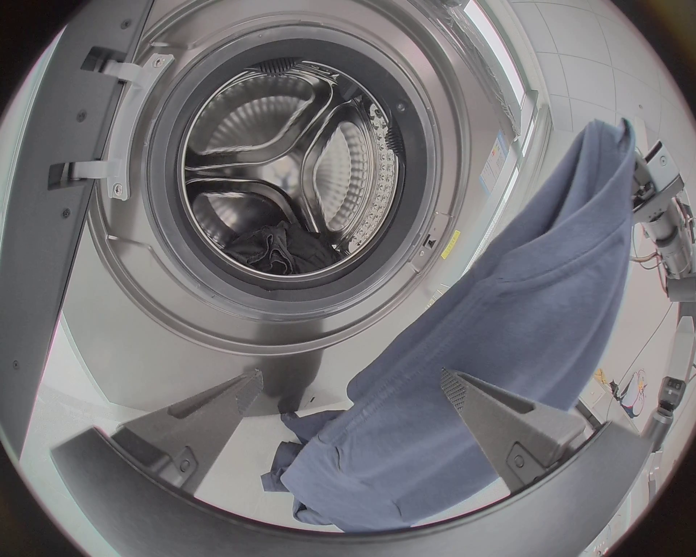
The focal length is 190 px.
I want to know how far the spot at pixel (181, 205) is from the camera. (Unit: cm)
15.7 cm
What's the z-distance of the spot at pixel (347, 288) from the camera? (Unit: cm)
26.0 cm
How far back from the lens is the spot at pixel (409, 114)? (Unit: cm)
17.1 cm
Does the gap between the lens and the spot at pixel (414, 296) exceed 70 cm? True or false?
false
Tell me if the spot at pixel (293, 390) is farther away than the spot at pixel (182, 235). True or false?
true
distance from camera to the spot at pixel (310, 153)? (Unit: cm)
37.8 cm
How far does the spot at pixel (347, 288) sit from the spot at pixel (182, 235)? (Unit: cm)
20.3 cm
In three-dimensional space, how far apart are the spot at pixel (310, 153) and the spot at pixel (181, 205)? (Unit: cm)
31.5 cm
